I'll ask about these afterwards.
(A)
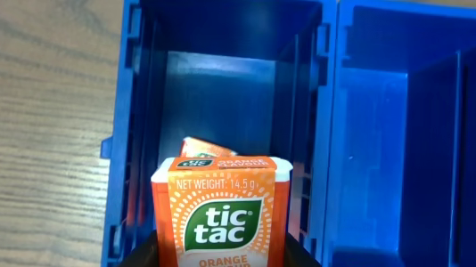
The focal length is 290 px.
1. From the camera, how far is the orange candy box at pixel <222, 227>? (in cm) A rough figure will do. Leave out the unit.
8
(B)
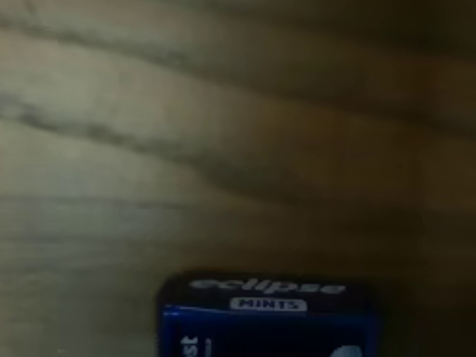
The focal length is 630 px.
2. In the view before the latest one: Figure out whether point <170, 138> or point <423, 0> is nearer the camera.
point <170, 138>
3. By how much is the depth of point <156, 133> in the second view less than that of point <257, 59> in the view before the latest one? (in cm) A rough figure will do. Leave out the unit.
6
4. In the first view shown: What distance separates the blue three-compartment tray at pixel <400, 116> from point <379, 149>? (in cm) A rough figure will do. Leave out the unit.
3
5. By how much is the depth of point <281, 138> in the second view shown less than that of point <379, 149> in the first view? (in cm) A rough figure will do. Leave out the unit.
7
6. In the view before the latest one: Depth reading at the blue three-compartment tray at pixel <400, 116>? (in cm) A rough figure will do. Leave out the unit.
23
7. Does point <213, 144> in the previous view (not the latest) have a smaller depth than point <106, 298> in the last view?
no
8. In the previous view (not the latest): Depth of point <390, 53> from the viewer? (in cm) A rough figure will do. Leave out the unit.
20
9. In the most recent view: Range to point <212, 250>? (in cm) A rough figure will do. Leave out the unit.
15
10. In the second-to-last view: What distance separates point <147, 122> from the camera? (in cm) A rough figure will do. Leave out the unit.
16
